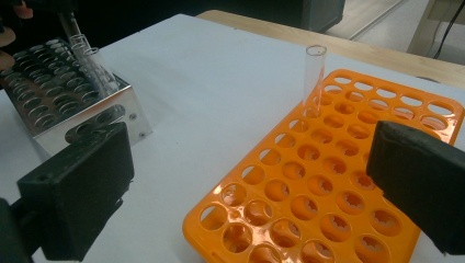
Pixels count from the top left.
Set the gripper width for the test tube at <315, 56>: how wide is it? Somewhere near 15 millimetres.
